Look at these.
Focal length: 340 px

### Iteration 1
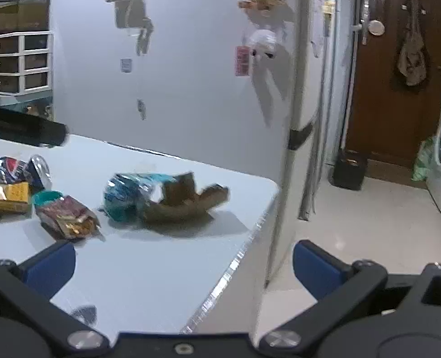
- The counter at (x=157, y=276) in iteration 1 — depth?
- 36 cm

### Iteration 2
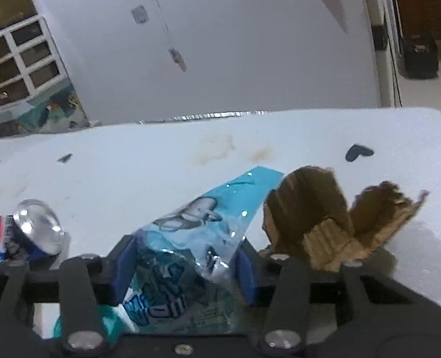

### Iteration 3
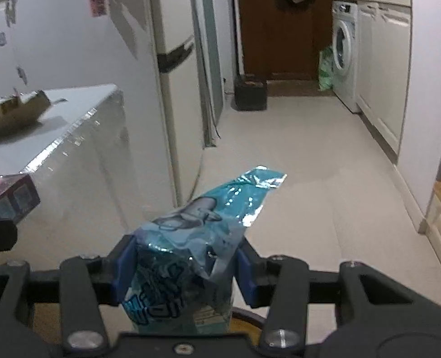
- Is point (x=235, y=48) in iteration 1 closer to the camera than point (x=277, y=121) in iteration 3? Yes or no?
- Yes

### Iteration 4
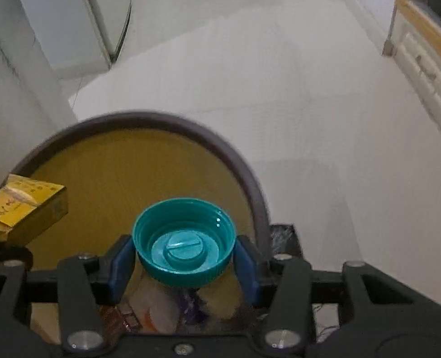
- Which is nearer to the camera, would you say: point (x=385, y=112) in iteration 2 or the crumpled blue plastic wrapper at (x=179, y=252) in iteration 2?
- The crumpled blue plastic wrapper at (x=179, y=252) in iteration 2
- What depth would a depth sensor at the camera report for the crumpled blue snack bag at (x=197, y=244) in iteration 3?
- 12 cm
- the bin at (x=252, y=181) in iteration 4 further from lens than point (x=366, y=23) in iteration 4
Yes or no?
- No
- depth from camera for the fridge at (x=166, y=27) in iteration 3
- 110 cm
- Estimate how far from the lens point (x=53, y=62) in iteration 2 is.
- 119 cm
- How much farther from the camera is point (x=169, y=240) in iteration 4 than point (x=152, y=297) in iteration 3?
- 2 cm
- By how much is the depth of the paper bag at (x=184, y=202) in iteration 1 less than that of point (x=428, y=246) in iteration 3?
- 70 cm
